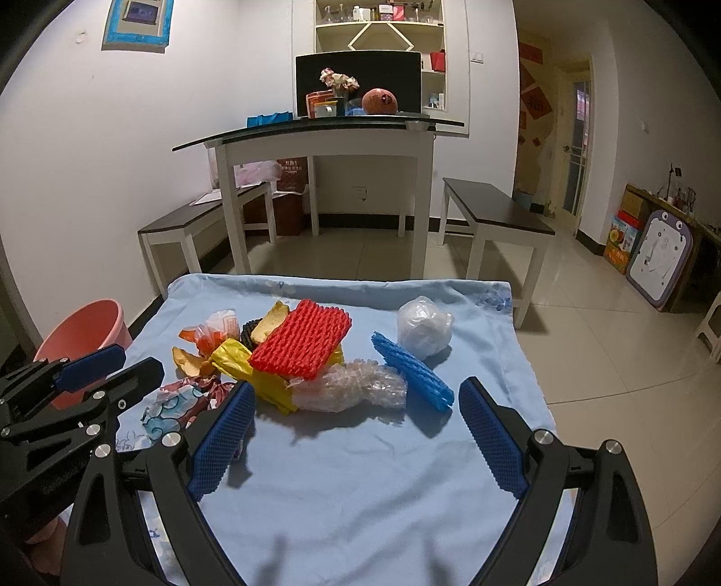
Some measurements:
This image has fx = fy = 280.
(1) how about point [299, 515], is it farther than 6 cm from the camera
Solution: yes
(2) need distance point [299, 515] to the bubble wrap at pixel [356, 387]
Tell me briefly.
Solution: Somewhere around 11.6 cm.
(3) Tell me by how much point [198, 165] is farther from the camera than the bubble wrap at pixel [356, 387]. Tell me briefly.
Solution: About 102.9 cm.
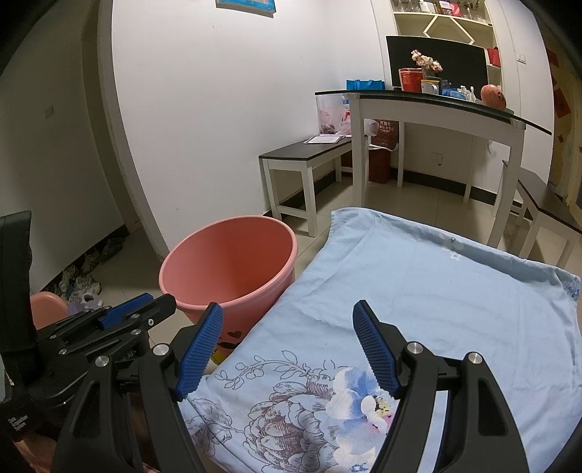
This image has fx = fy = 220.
(4) how about point [245, 225], is it farther than 20 cm from the camera
Solution: yes
(5) need distance the light blue flowered cloth at pixel [418, 291] to point [271, 380]
Tell me briefly.
Solution: Somewhere around 21.8 cm.
(6) Tell me by how much point [371, 129] is farther from the camera than the light blue flowered cloth at pixel [418, 291]. Tell me briefly.
Solution: About 120.7 cm.
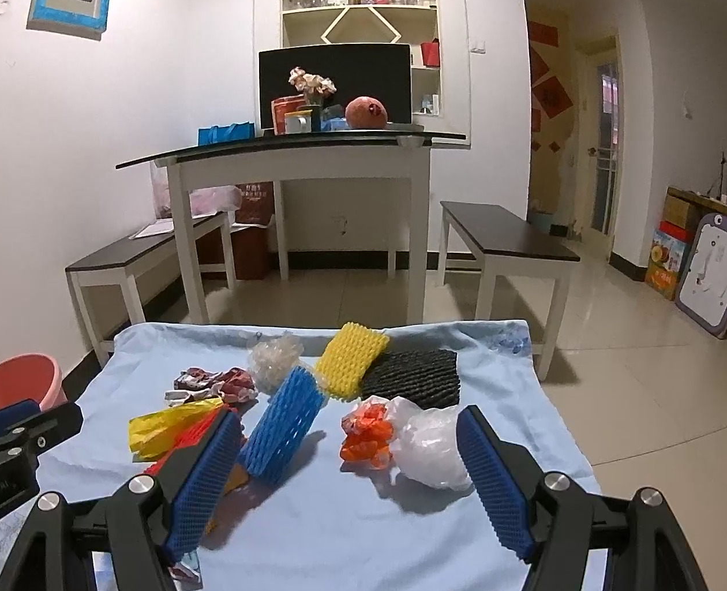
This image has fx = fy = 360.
(7) how about point [574, 362], is it farther than 94 cm from the camera
Solution: yes
(8) need distance the orange bag at pixel [368, 431] to point [176, 314]
Tell me briefly.
Solution: Somewhere around 162.6 cm.
(9) Tell me by how much the white table at pixel [296, 160] is farther from the camera than the orange bag at pixel [368, 431]. Tell me briefly.
Solution: About 50.6 cm.
